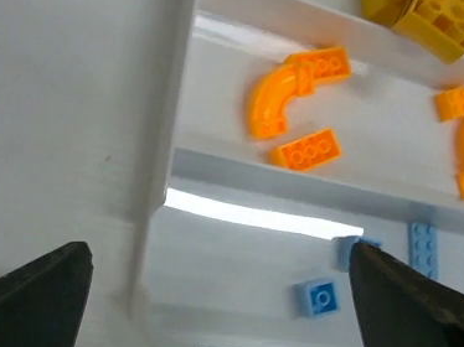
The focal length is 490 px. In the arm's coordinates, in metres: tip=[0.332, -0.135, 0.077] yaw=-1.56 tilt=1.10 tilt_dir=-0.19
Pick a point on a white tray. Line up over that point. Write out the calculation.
White tray: pixel (212, 291)
Going straight down, the gripper lands at: (176, 263)
Offset right in the image ~ 0.017 m
Offset up in the image ~ -0.013 m
Image right, in the arm's axes = (cos(yaw), sin(yaw)) = (cos(-1.56), sin(-1.56)) = (0.011, -1.000)
Image up, in the arm's axes = (-sin(yaw), cos(yaw)) = (1.000, 0.011)
Move = offset right * image right + offset up * image up = 0.017 * (0.011, -1.000) + (-0.013) * (1.000, 0.011) = (-0.013, -0.017) m
Goal = tip + move = (0.332, -0.135) + (-0.013, -0.017) = (0.319, -0.152) m
Length of the move = sqrt((-0.013)**2 + (-0.017)**2) = 0.021 m
Lined up already (within 0.02 m)? 0.021 >= 0.02, so no
